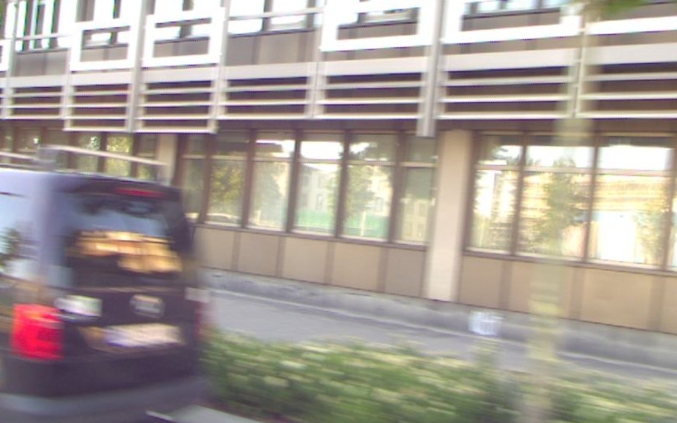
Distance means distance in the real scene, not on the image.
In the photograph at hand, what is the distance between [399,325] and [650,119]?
5.61m

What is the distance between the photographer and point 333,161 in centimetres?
1680

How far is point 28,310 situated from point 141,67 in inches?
571

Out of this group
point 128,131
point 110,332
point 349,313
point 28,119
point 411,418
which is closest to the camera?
point 110,332

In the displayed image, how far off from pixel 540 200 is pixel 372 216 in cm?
426

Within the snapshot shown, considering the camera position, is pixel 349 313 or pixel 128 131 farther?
pixel 128 131

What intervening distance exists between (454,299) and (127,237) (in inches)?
372

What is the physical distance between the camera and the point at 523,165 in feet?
46.7

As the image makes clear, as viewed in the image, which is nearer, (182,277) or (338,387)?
(182,277)

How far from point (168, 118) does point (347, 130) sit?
4.12 metres

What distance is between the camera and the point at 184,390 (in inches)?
214

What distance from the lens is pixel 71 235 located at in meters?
4.86

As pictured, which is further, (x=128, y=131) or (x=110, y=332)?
(x=128, y=131)

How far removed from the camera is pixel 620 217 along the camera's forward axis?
18.6 meters

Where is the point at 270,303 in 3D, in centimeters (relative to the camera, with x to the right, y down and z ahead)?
(-140, 180, 1645)

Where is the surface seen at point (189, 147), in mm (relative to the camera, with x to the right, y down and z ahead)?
(-3499, -1437, 19277)

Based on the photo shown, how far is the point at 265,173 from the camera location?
1791 cm

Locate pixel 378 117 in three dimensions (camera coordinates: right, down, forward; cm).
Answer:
(70, -159, 1465)

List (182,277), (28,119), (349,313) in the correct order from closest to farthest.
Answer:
1. (182,277)
2. (349,313)
3. (28,119)

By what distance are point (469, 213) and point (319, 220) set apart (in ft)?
11.6

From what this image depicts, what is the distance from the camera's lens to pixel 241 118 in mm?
16494

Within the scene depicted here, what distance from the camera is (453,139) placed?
590 inches

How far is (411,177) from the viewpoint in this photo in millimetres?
15835
